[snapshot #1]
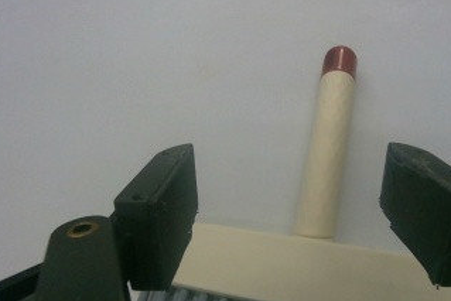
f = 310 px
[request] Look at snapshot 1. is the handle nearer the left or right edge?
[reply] right
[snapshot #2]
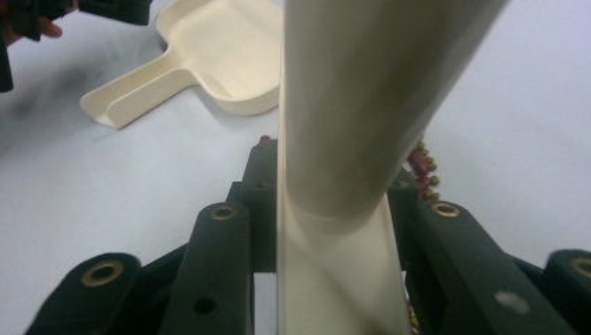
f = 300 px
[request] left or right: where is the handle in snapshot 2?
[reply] left
